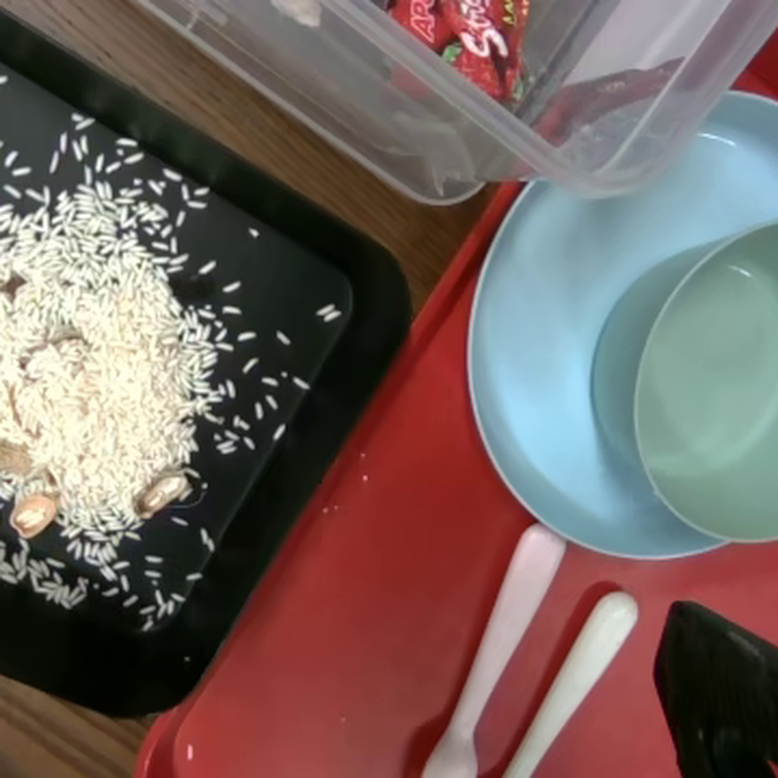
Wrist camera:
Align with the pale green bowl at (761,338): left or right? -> right
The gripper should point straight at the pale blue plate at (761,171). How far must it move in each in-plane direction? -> 177 mm to the right, 29 mm up
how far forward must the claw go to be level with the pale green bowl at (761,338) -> 207 mm
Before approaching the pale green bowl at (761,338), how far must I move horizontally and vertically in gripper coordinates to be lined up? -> 188 mm to the right, 38 mm down
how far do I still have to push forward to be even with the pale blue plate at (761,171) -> 220 mm
